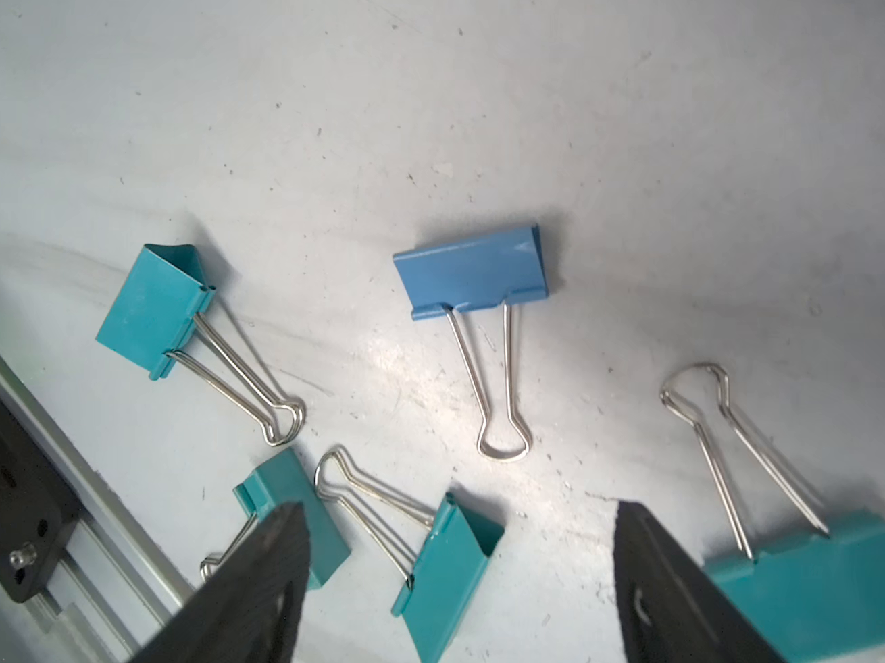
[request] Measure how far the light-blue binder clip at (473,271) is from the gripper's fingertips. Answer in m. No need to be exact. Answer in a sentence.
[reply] The Euclidean distance from the gripper fingertips to the light-blue binder clip at (473,271) is 0.08 m.
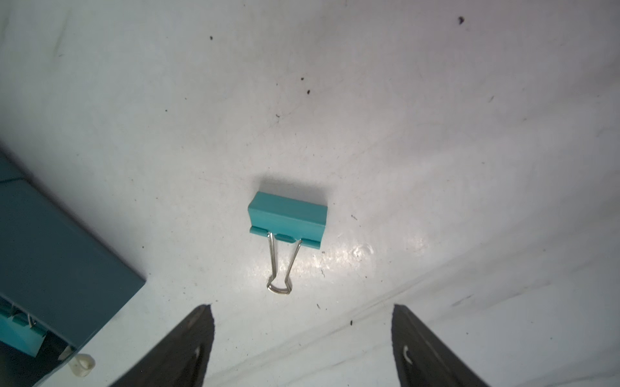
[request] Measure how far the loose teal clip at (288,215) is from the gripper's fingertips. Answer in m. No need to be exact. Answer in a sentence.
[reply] The Euclidean distance from the gripper fingertips to the loose teal clip at (288,215) is 0.06 m.
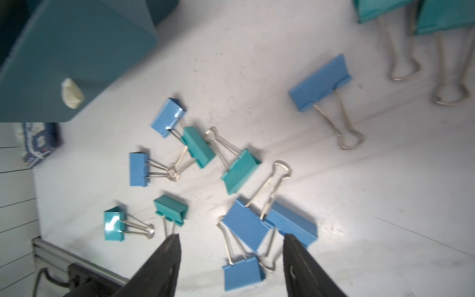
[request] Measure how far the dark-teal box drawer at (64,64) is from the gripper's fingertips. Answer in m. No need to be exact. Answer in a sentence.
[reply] The Euclidean distance from the gripper fingertips to the dark-teal box drawer at (64,64) is 0.18 m.
